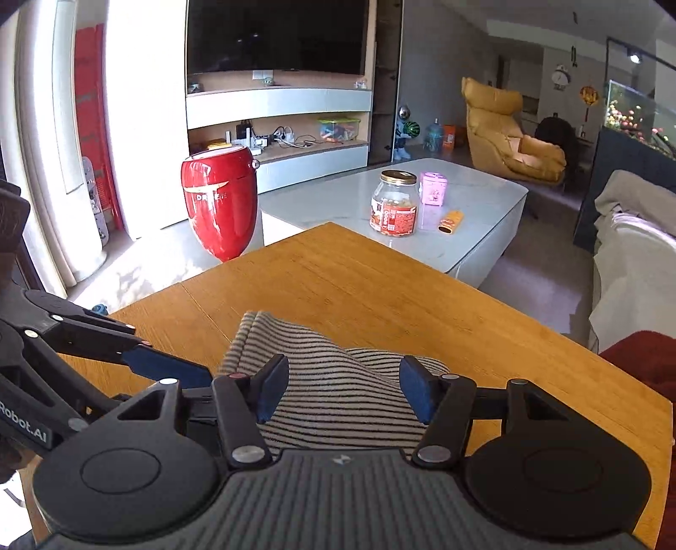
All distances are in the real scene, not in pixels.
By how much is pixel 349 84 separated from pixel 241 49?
1103mm

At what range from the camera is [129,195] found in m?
1.50

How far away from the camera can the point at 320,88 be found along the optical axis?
82.57 inches

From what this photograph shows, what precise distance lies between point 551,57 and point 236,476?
634.7cm

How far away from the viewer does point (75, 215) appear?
3.620ft

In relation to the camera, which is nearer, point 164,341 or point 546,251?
point 164,341

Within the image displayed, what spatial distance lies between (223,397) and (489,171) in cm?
230.1

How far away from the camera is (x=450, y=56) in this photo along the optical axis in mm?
3251

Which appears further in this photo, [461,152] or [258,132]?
[461,152]

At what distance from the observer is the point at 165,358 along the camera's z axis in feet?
0.56

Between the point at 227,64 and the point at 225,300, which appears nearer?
the point at 225,300

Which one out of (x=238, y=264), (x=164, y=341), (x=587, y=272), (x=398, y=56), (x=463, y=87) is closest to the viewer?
(x=164, y=341)

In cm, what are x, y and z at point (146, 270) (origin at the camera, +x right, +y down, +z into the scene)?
(-96.2, -8.0, 134.1)

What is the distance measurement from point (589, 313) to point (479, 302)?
128.4 cm

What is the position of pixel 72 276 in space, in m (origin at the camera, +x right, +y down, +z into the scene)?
(-1.347, -0.052, 1.149)

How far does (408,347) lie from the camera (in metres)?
0.29

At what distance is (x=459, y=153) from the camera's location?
152.87 inches

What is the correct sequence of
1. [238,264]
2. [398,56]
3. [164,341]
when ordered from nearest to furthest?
[164,341] → [238,264] → [398,56]

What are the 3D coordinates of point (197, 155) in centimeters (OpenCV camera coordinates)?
(-48.5, -44.2, 91.3)

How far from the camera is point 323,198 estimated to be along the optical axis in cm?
94.7

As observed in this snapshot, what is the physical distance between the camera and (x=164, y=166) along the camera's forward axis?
1547mm

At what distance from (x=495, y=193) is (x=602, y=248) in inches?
22.92

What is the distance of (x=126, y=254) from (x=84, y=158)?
2.193 ft
